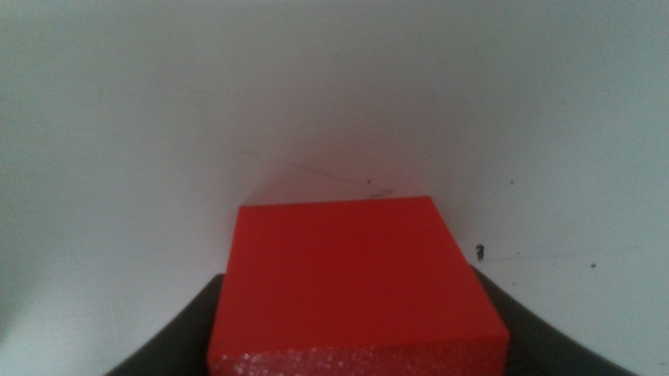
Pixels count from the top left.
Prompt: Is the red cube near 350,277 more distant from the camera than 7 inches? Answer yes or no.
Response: No

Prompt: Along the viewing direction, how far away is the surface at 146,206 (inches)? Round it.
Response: Somewhere near 4 inches.

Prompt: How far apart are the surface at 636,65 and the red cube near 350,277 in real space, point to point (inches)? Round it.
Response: ~3 inches

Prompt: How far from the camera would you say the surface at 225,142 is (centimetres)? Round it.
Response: It's 11 centimetres away.

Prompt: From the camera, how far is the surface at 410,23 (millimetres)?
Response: The depth is 100 millimetres.

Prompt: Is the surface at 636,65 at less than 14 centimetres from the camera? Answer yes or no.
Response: Yes

